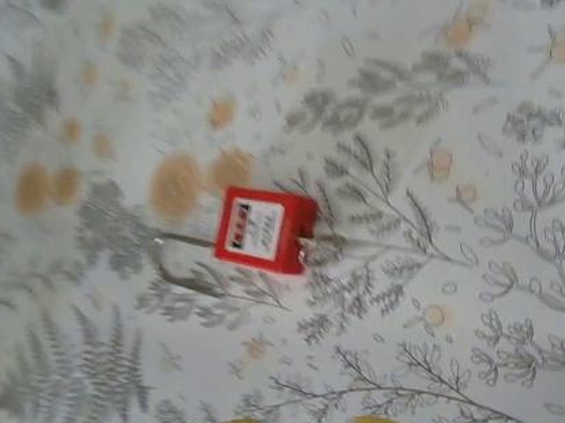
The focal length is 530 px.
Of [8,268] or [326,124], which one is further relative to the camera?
[8,268]

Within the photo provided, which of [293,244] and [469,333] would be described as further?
[293,244]

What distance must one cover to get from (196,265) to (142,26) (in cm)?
17.2

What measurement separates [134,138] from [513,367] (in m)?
0.263

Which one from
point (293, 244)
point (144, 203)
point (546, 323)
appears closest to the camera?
point (546, 323)

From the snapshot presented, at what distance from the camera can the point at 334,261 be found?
10.23 inches

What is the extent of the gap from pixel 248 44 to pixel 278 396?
196mm

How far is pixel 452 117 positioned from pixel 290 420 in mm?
164

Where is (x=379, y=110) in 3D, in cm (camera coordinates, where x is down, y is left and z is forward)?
(-4.9, -4.7, 26.0)

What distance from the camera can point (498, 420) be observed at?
208 millimetres

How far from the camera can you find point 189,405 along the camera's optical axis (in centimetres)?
29.3

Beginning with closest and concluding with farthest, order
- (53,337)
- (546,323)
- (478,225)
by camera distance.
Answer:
(546,323) → (478,225) → (53,337)

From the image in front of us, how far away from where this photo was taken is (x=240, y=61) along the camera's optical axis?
1.026ft

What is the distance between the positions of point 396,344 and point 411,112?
0.355 ft

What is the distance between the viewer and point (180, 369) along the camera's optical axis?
0.988ft

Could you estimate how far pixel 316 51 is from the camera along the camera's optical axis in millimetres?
285

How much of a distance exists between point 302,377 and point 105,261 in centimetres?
16.2

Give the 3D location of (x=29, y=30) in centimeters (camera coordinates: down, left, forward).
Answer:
(-14.5, 20.3, 43.9)

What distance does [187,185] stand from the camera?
1.049 feet

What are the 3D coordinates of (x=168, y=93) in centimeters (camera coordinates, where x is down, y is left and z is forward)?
(-7.4, 7.2, 34.1)

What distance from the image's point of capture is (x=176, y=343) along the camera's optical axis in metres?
0.305

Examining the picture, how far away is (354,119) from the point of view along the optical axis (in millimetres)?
267
